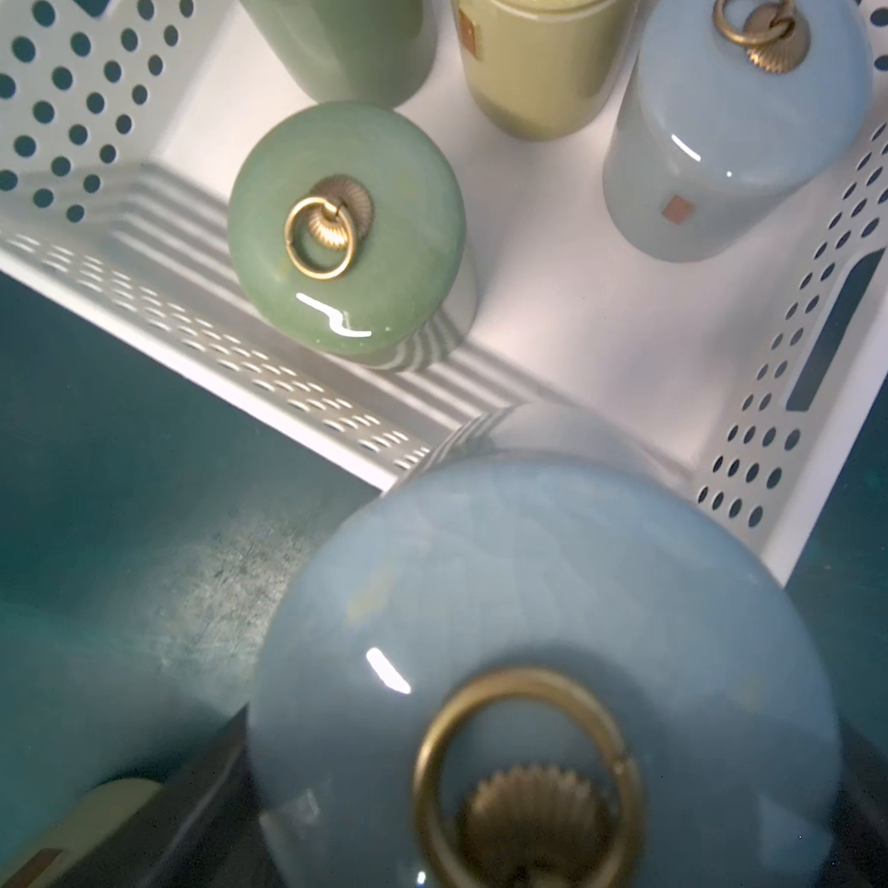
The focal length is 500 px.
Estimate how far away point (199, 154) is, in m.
0.25
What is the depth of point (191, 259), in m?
0.25
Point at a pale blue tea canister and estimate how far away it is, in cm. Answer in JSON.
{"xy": [751, 81], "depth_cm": 16.2}
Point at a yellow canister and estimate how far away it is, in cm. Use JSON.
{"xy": [539, 47], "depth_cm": 19.1}
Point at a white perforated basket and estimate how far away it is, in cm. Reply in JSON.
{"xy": [70, 134], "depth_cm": 20.8}
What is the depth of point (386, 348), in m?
0.17
